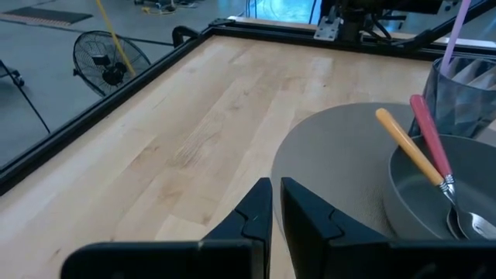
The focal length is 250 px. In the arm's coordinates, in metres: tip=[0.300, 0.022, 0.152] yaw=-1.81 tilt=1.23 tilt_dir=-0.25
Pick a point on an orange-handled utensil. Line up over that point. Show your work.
Orange-handled utensil: pixel (407, 143)
Going straight down, the gripper lands: below the image
Error right in the image ~ 0.157 m
Error up in the image ~ 0.132 m
Image right, in the arm's axes = (cos(yaw), sin(yaw)) = (cos(-1.81), sin(-1.81)) = (-0.237, -0.972)
Image up, in the arm's axes = (-sin(yaw), cos(yaw)) = (0.972, -0.237)
Move = error right * image right + error up * image up = 0.157 * (-0.237, -0.972) + 0.132 * (0.972, -0.237) = (0.091, -0.184) m
New position = tip + move = (0.300, 0.022) + (0.091, -0.184) = (0.391, -0.162) m
Distance to move = sqrt(0.091**2 + (-0.184)**2) = 0.205 m
Lined up before the move (within 0.02 m)? 0.205 >= 0.02, so no
